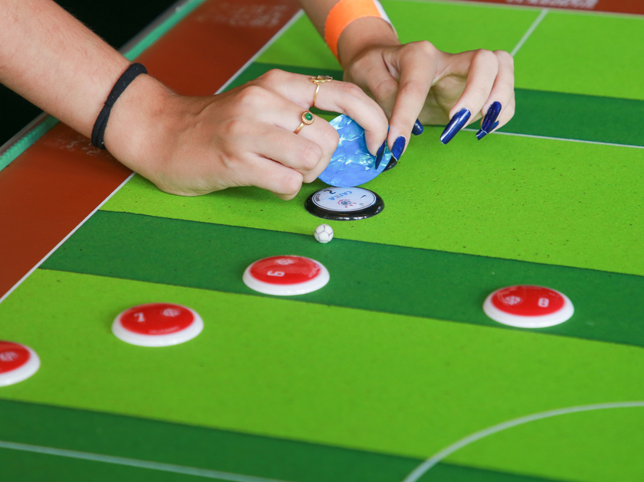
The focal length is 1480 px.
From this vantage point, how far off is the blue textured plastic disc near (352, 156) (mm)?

around 946 mm

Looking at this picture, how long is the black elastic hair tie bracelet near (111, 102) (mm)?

around 59 mm

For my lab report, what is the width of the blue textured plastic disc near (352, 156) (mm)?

around 46 mm

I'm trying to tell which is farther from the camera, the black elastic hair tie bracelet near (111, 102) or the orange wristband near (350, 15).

the orange wristband

